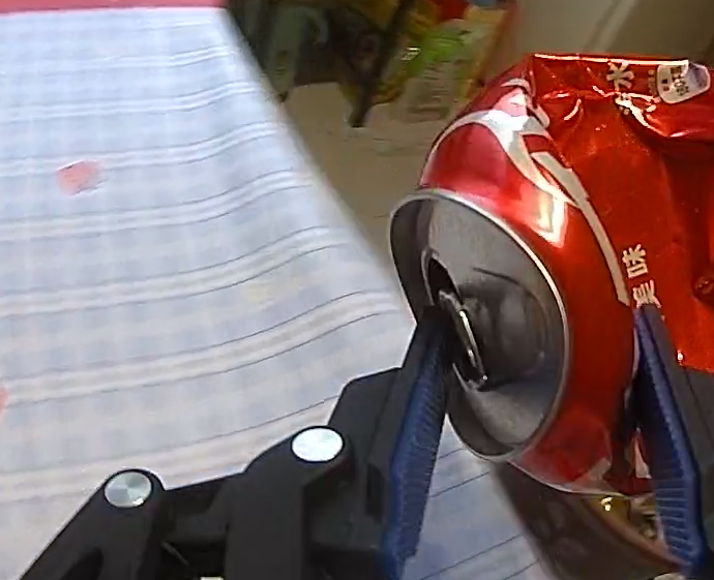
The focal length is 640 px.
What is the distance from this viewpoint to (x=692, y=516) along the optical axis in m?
0.065

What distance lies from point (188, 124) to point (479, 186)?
371mm

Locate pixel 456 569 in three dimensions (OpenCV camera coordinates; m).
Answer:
(0.038, 0.132, 0.277)

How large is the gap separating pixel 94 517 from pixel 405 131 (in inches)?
62.54

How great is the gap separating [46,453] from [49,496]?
0.022 m

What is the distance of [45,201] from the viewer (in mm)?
368

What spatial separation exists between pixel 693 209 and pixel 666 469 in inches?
2.32

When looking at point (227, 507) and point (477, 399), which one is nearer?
point (227, 507)

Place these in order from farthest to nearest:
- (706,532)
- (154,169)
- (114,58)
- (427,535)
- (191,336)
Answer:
(114,58)
(154,169)
(191,336)
(427,535)
(706,532)

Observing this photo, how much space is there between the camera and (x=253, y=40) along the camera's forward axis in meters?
1.243

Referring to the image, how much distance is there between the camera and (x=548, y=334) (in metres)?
0.097

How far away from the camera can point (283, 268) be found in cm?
36.5

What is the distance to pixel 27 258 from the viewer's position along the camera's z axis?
344 millimetres

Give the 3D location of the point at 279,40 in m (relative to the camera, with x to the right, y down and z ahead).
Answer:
(-0.197, -0.554, 1.379)

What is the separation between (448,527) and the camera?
285 millimetres

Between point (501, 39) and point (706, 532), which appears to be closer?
point (706, 532)

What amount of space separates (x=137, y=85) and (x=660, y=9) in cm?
132.5

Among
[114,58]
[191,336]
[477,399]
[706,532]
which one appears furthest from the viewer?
[114,58]

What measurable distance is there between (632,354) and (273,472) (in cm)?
6.0

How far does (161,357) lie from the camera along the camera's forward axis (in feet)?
1.101

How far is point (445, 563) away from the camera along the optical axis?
10.96 inches

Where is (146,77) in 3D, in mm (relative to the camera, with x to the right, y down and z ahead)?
(-167, -149, 446)

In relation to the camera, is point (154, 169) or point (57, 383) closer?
point (57, 383)
